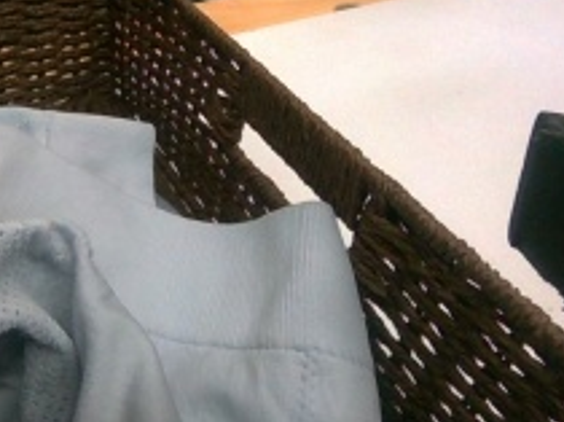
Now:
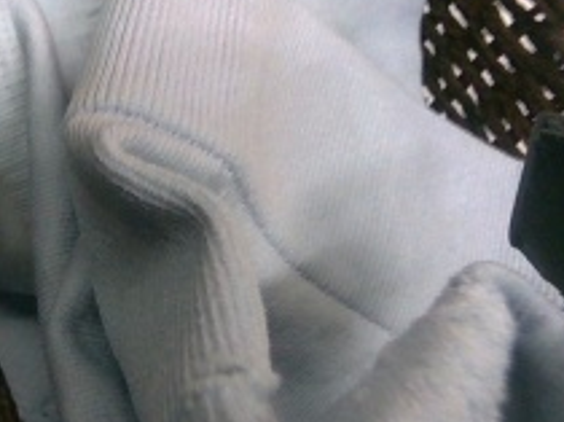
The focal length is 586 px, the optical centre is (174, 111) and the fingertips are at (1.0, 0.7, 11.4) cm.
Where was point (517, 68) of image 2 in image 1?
[226, 175]
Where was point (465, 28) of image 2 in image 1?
[202, 156]
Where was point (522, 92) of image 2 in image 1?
[231, 189]
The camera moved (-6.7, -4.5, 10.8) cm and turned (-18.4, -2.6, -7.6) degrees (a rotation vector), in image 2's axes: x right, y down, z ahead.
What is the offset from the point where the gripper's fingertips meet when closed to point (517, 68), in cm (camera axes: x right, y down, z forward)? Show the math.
Same point in image 1: (226, 175)
Lens distortion: small
With the camera's turn undone = (226, 175) rotated by (18.4, 2.6, 7.6) degrees = (258, -7)
Shift in x = 258 − 517 = -259 px
Pixels from centre = 258 − 174 = 84 px
Depth = (focal length × move right − pixels from centre × move ahead) / shift = (586 × (-6.7) − 84 × 10.8) / (-259) = (-3926.2 − 907.2) / (-259) = -4833.4 / (-259) = 18.7 cm
Right of the camera = (x − centre x) × depth / focal length = (517 − 174) × 18.7 / 586 = 10.9 cm
Down from the camera = (y − centre y) × depth / focal length = (68 − 111) × 18.7 / 586 = -1.4 cm
From the fingertips = (right, down, depth) − fingertips = (10.9, -1.4, 18.7) − (1.0, 0.7, 11.4) = (9.9, -2.1, 7.3) cm
Between the fingers? no
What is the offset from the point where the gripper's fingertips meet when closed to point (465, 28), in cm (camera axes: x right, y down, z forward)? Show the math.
Same point in image 1: (202, 156)
Lens distortion: small
With the camera's turn undone = (202, 156) rotated by (18.4, 2.6, 7.6) degrees = (236, -30)
Shift in x = 236 − 465 = -229 px
Pixels from centre = 236 − 174 = 62 px
Depth = (focal length × move right − pixels from centre × move ahead) / shift = (586 × (-6.7) − 62 × 10.8) / (-229) = (-3926.2 − 669.6) / (-229) = -4595.8 / (-229) = 20.1 cm
Right of the camera = (x − centre x) × depth / focal length = (465 − 174) × 20.1 / 586 = 10.0 cm
Down from the camera = (y − centre y) × depth / focal length = (28 − 111) × 20.1 / 586 = -2.8 cm
From the fingertips = (right, down, depth) − fingertips = (10.0, -2.8, 20.1) − (1.0, 0.7, 11.4) = (9.0, -3.5, 8.7) cm
Between the fingers? no
